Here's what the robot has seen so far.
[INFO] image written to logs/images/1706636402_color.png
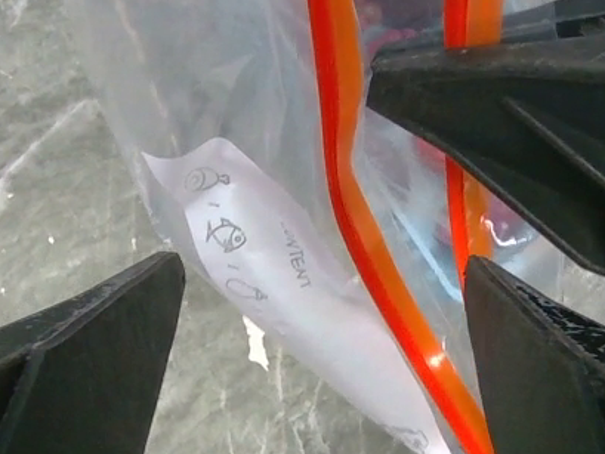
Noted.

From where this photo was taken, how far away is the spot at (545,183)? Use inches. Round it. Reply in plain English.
Somewhere near 6 in.

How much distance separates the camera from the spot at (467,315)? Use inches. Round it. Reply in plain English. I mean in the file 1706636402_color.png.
It's about 5 in away.

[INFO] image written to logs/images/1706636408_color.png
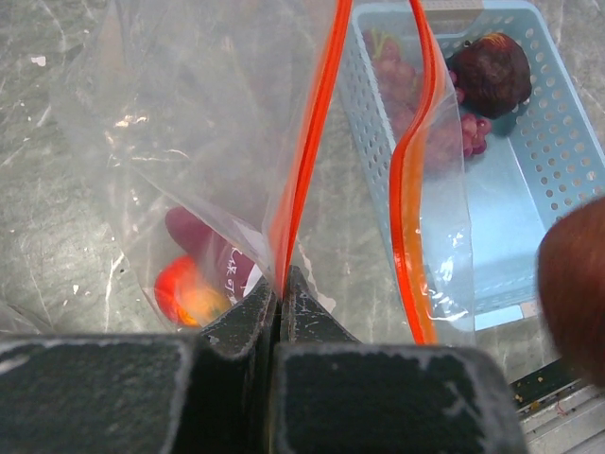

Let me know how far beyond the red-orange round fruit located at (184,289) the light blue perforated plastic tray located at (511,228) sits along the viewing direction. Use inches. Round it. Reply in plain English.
The light blue perforated plastic tray located at (511,228) is farther by 5 in.

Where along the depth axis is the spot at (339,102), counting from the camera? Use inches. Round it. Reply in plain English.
15 in.

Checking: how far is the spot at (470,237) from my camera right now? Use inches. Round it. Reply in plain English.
The camera is 15 in from the spot at (470,237).

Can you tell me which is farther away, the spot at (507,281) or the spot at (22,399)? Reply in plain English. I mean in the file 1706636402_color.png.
The spot at (507,281), it's more distant.

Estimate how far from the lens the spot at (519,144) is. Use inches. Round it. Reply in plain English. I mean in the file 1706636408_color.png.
Roughly 16 in.

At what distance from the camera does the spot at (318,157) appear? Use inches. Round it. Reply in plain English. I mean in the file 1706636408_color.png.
About 15 in from the camera.

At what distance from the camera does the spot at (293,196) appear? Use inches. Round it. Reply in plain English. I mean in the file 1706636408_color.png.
The spot at (293,196) sits about 5 in away.

